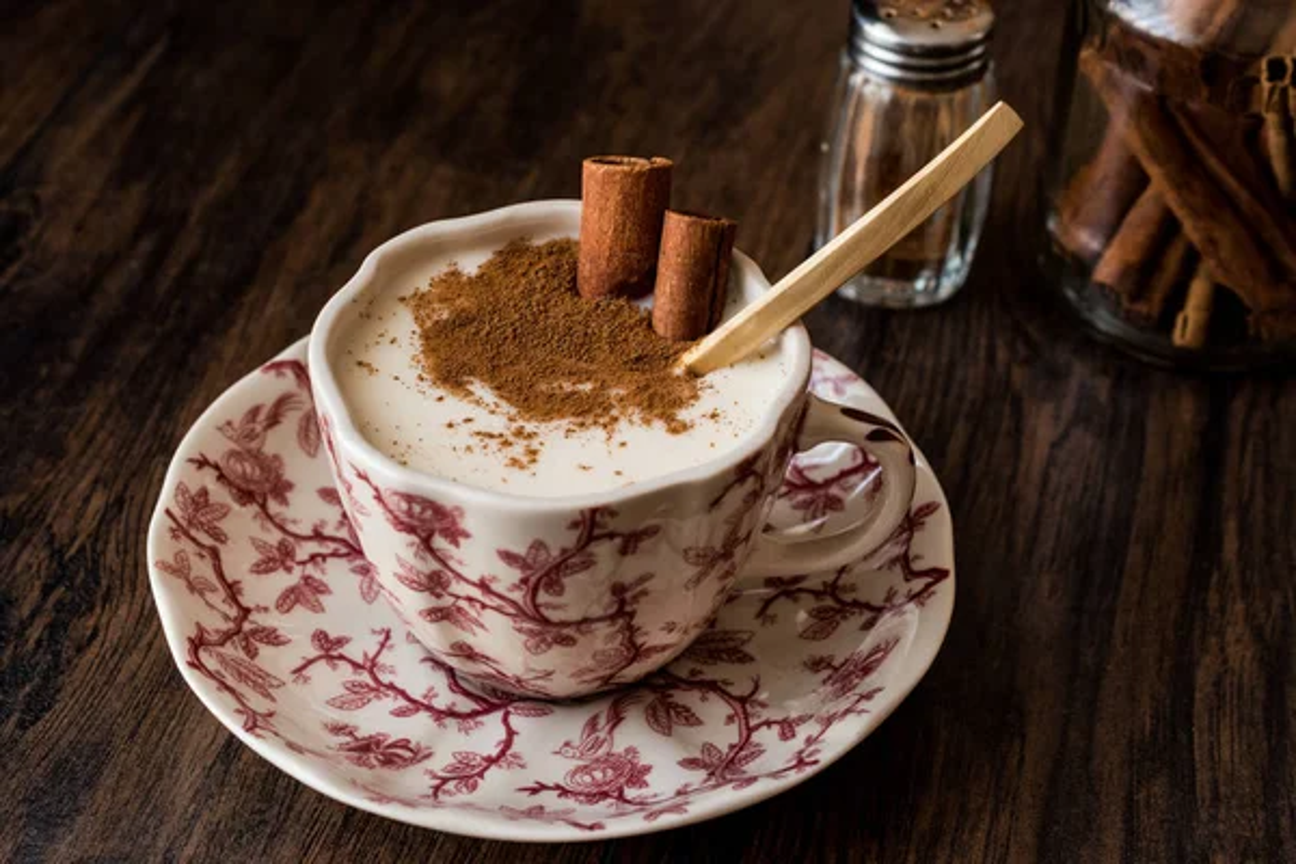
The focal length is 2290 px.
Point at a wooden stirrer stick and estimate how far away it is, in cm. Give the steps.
Pixel: (858, 245)
Edge pixels: (690, 370), (1018, 119)
Span in pixels = √((1018 - 690)² + (370 - 119)²) = 413 px
Real span ≈ 7.8 cm
Distance = focal length × real span / span in pixels = 2290 × 7.8 / 413 = 43.2 cm
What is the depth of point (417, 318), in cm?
44.7
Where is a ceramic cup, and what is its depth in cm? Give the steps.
Pixel: (599, 543)
Edge pixels: (335, 474), (875, 547)
Span in pixels = √((875 - 335)² + (547 - 474)²) = 545 px
Real span ≈ 9.9 cm
Distance = focal length × real span / span in pixels = 2290 × 9.9 / 545 = 41.6 cm
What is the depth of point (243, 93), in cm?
63.3
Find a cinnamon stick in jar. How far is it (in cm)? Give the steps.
Pixel: (1100, 195)
Edge pixels: (1074, 253), (1126, 119)
Span in pixels = √((1126 - 1074)² + (253 - 119)²) = 144 px
Real span ≈ 3.4 cm
Distance = focal length × real span / span in pixels = 2290 × 3.4 / 144 = 54.1 cm
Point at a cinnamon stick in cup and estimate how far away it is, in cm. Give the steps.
Pixel: (621, 223)
Edge pixels: (610, 294), (631, 156)
Span in pixels = √((631 - 610)² + (294 - 156)²) = 140 px
Real span ≈ 2.7 cm
Distance = focal length × real span / span in pixels = 2290 × 2.7 / 140 = 44.2 cm
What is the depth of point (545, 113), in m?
0.630
